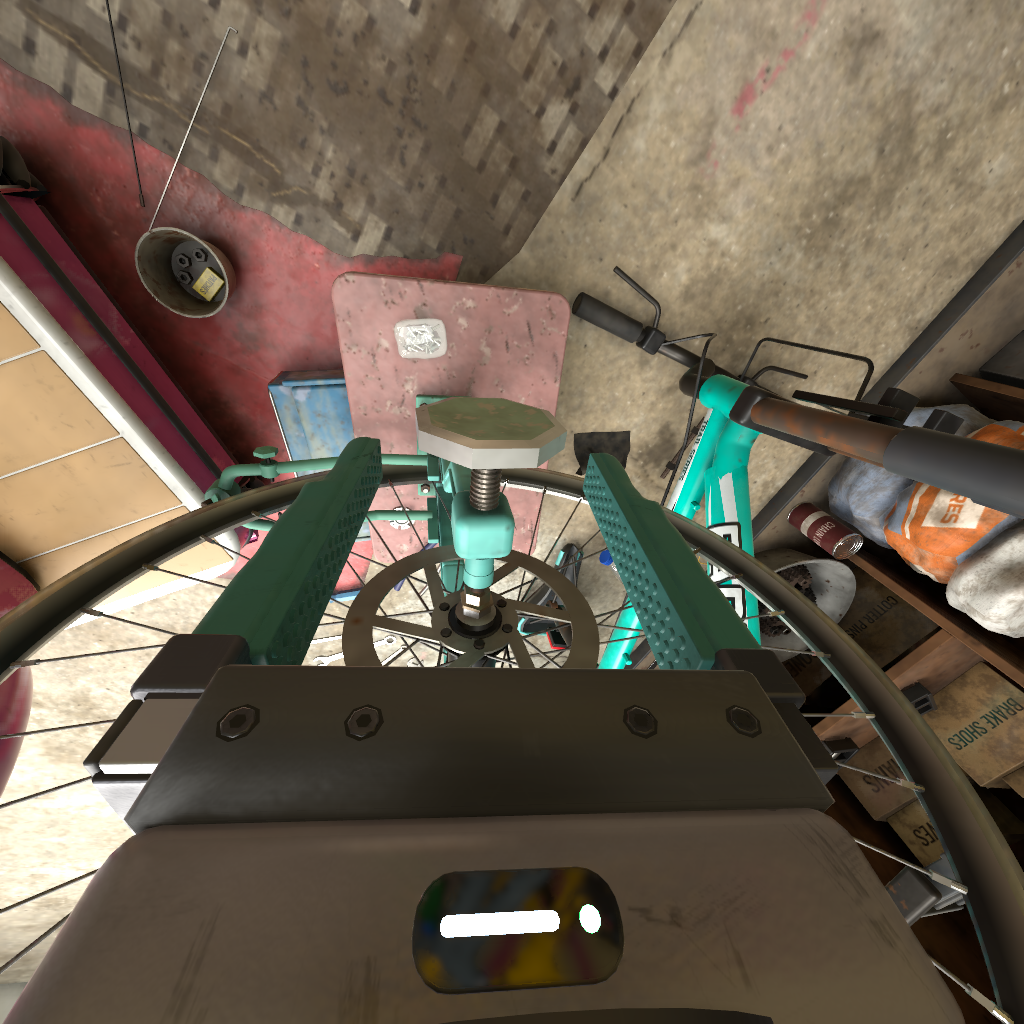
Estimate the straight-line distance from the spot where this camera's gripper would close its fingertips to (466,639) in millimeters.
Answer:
131

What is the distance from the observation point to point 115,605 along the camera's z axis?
1.800ft

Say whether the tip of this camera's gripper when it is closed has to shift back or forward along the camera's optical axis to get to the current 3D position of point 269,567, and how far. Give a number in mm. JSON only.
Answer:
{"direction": "back", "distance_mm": 76}

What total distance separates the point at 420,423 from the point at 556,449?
0.062 m

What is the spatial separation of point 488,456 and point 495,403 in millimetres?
59

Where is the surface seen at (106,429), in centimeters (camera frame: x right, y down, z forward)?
(-42.1, -8.6, 43.4)

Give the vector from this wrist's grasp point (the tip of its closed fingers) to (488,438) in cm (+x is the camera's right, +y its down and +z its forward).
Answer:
(0.0, -1.2, 1.0)

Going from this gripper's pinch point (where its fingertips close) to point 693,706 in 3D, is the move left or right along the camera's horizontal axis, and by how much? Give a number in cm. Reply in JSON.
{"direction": "right", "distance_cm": 3.6}

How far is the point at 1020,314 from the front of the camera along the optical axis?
2.439ft

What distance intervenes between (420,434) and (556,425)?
6.4 cm

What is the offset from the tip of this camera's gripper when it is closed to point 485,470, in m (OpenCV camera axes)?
(-0.003, -0.002, 0.038)

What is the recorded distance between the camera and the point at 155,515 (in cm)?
49.3

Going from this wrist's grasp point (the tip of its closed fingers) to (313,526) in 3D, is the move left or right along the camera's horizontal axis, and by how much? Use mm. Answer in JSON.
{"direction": "left", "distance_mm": 40}

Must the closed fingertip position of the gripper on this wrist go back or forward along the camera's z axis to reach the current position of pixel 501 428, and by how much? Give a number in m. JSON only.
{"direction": "forward", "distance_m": 0.025}

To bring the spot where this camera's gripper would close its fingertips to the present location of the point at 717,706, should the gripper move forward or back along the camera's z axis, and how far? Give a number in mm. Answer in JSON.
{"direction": "back", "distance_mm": 106}

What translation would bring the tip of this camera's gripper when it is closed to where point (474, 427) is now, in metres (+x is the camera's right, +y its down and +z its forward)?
(-0.007, -0.020, 0.023)

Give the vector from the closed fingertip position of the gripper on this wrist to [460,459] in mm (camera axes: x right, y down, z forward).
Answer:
(-11, -3, 7)

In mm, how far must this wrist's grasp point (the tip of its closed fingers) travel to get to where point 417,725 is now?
122

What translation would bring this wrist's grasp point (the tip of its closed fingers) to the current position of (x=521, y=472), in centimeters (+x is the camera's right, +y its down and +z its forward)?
(2.2, -3.1, 35.9)

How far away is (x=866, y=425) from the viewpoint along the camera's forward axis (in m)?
0.329
